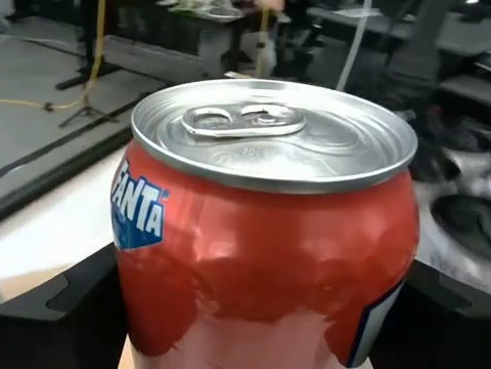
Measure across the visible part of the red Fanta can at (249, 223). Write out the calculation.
Real span: about 6.3 cm
Edge pixels: (113, 223), (418, 223)
Apparent span = 418 - 113 = 305 px
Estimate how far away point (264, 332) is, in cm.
6.0
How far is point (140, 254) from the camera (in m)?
0.065
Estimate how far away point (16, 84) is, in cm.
263.6
